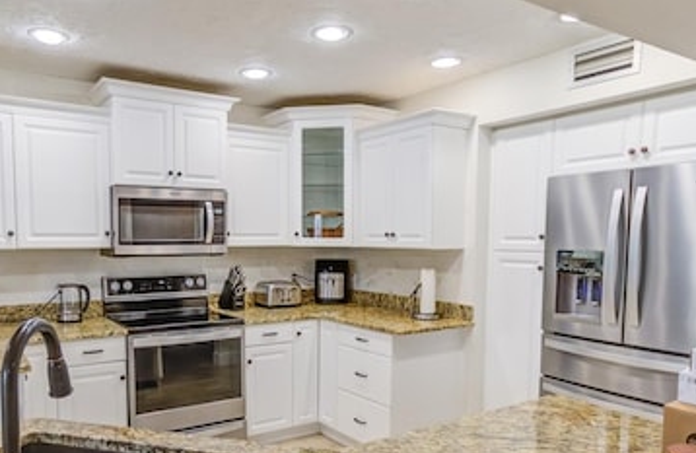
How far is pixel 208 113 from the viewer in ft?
10.9

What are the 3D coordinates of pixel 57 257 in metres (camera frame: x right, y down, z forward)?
(-1.87, 0.20, 3.10)

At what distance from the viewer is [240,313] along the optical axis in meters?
3.50

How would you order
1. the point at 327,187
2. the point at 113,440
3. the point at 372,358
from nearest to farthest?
the point at 113,440 → the point at 372,358 → the point at 327,187

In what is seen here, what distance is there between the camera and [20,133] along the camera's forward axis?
2.72 meters

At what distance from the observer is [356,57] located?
301 cm

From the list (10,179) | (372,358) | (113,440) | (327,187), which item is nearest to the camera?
(113,440)

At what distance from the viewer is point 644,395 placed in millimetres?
2645

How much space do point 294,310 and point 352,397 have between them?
2.57ft

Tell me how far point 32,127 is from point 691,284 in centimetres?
337

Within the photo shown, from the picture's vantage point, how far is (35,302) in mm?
3001

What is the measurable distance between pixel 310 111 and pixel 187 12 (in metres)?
1.51

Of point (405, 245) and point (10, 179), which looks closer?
point (10, 179)

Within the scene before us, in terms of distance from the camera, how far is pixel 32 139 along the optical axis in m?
2.76

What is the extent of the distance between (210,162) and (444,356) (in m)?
1.95

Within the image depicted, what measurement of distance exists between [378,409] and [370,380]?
18 cm

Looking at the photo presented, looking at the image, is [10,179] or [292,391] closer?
[10,179]

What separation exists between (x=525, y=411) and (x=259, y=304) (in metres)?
2.56

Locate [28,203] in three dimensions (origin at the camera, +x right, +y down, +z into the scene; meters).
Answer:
(-1.81, -0.13, 2.73)

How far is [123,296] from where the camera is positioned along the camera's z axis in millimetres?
3250

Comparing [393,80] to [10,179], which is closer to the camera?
[10,179]

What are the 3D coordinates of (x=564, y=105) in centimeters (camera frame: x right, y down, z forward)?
(110, -61, 299)

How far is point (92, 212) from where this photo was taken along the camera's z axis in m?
2.95
